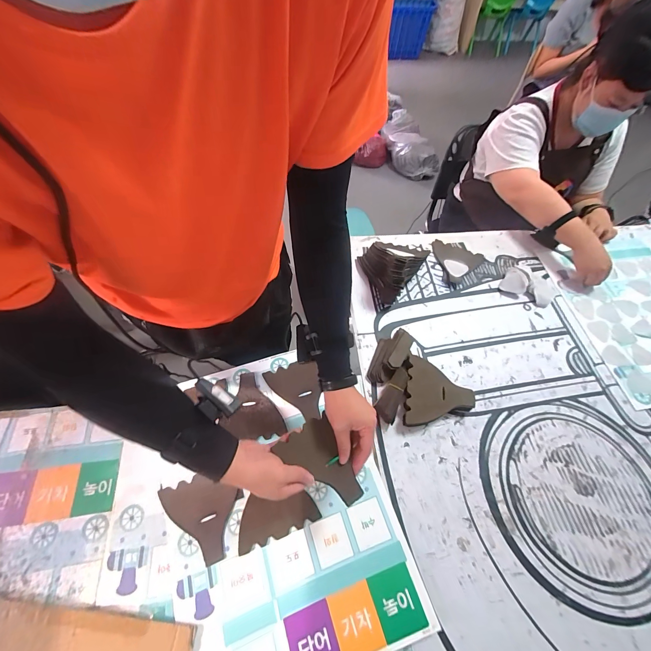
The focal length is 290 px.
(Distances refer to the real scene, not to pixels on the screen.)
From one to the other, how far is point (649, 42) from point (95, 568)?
64.43 inches

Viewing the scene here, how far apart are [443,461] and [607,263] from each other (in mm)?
690

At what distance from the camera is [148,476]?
560 mm

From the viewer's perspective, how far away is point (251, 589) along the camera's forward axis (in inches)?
19.29

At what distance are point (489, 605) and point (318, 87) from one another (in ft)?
2.525

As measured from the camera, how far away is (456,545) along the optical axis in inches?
20.76

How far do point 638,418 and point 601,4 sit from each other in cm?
224.5

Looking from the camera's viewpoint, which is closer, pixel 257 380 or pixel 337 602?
pixel 337 602

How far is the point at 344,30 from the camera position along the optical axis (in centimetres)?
22.2

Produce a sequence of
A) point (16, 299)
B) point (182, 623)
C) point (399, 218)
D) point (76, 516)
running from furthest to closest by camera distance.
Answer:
point (399, 218) → point (76, 516) → point (182, 623) → point (16, 299)

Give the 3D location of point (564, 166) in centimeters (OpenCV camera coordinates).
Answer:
(90.3, -60.1, 110.7)

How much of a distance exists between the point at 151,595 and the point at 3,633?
0.696 ft

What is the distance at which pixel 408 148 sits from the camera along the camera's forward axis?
2151mm

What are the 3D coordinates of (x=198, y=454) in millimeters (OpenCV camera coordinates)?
(-166, 169, 385)

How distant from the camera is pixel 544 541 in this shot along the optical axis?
53.7 cm

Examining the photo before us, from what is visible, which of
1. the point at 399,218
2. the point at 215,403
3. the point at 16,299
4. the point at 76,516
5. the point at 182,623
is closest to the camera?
the point at 16,299

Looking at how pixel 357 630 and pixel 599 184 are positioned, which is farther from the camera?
pixel 599 184

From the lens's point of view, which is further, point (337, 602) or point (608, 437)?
point (608, 437)

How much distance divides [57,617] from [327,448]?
49.9 cm

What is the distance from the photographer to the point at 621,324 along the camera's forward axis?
783mm

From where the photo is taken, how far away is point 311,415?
61.8 cm

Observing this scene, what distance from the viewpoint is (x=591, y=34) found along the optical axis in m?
1.596

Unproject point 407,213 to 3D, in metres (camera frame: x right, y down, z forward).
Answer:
(0.649, -0.887, 2.328)
